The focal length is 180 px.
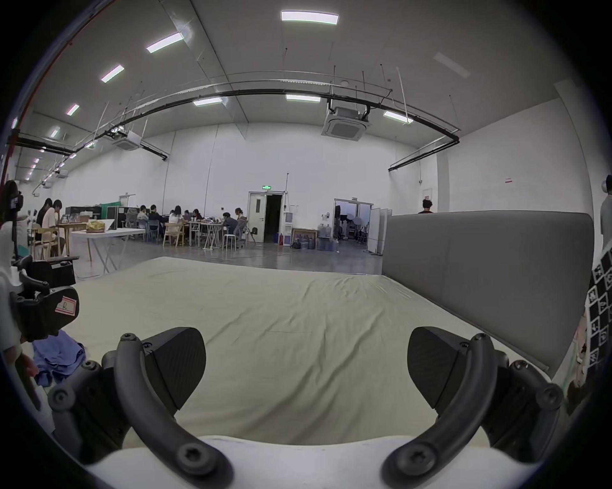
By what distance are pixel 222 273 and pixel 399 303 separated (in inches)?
42.03

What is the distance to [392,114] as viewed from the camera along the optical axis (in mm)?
5031

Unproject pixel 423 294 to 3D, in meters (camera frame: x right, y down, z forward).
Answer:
(0.696, 0.297, 0.906)

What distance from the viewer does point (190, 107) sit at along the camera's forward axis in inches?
190.78

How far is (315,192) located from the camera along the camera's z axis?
24.152 ft

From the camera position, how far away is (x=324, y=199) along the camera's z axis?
7.424m

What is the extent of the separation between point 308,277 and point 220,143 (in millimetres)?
8256

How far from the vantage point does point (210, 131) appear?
661.0 cm

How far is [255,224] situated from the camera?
289.27 inches

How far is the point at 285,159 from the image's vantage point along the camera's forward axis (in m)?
7.100

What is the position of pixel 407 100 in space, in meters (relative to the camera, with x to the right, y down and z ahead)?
(3.203, -4.568, 3.916)

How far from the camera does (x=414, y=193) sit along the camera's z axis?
7624mm

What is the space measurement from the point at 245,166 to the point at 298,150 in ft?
7.677

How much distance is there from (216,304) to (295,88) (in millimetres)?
6330

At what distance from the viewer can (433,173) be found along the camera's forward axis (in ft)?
21.224

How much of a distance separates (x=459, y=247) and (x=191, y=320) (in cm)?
116.8

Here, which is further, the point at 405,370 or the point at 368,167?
the point at 368,167

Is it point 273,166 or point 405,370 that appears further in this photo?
point 273,166

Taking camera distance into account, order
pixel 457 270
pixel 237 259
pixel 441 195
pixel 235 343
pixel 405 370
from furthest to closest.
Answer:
pixel 441 195
pixel 237 259
pixel 457 270
pixel 235 343
pixel 405 370

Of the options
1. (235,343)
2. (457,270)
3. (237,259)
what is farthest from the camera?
(237,259)

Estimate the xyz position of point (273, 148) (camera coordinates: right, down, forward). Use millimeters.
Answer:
(-1402, -4130, 6991)

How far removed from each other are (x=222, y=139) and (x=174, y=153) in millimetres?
2659
